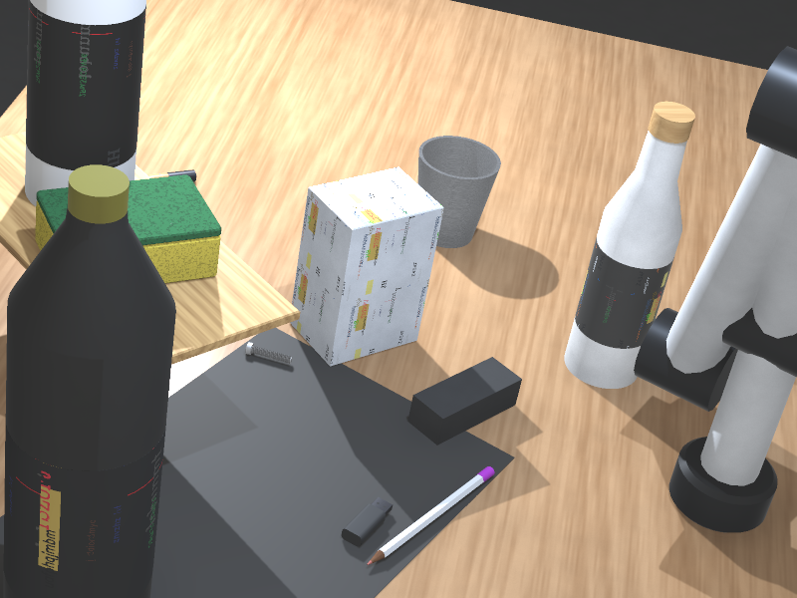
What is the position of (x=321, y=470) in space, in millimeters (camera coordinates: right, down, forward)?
(-54, 120, 1110)

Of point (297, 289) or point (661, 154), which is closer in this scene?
point (661, 154)

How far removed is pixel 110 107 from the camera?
105.5 cm

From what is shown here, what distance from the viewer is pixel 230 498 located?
3.522 feet

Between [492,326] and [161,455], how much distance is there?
0.446 metres

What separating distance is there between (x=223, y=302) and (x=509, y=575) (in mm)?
263

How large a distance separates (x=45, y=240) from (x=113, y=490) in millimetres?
241

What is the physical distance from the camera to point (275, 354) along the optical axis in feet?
3.927

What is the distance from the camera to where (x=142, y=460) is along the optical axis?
868 mm

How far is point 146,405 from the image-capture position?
0.845 m

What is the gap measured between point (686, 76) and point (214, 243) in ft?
2.670

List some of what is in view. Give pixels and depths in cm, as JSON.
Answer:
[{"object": "plug", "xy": [366, 522], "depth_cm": 106.1}, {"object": "bottle", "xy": [632, 257], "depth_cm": 116.8}]

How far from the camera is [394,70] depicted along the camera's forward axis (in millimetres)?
1616

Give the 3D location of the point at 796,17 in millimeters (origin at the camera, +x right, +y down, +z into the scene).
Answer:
(1000, -707, 3985)

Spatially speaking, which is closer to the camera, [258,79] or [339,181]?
[339,181]

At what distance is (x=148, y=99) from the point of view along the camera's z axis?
58.76 inches

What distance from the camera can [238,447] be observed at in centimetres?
111.7

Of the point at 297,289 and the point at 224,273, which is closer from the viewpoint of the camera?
the point at 224,273
